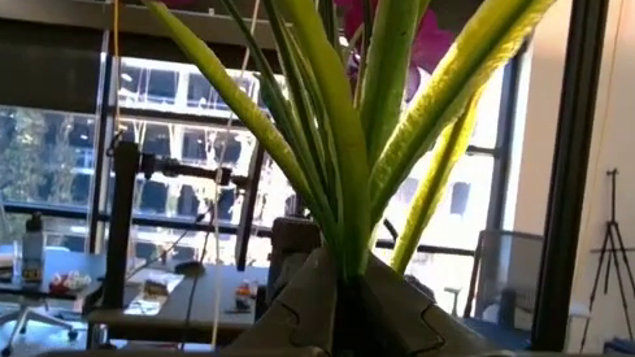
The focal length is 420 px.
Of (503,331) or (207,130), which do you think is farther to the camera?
(207,130)

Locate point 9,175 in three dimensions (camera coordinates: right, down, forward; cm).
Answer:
(-231.9, -2.0, 307.9)

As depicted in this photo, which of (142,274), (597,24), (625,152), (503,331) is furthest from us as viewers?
(625,152)

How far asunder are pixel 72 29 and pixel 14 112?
75.0cm

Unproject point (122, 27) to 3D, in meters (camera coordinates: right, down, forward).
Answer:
(-1.401, -1.080, 3.002)

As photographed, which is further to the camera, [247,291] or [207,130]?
[207,130]

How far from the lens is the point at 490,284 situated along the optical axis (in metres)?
2.860

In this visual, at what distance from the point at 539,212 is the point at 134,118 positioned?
3.104 m

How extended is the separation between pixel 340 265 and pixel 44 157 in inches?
144.61

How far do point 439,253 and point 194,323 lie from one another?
2.865 metres

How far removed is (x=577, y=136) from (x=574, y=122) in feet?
0.066

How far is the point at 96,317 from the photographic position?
0.907 metres

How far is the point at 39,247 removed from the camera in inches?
70.26

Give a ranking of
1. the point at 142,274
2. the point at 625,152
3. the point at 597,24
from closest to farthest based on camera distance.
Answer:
the point at 597,24 < the point at 142,274 < the point at 625,152

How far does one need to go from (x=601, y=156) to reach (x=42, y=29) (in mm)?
4190

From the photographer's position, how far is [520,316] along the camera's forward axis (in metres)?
2.606

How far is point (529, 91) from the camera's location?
3.153m

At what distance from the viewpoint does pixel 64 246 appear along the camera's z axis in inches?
124.13

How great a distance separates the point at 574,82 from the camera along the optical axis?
0.591m

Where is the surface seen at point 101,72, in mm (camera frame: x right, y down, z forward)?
(-1615, -795, 3114)

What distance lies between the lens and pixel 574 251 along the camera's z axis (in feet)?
1.945

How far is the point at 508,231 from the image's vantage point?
2.815 meters

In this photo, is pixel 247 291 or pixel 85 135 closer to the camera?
pixel 247 291
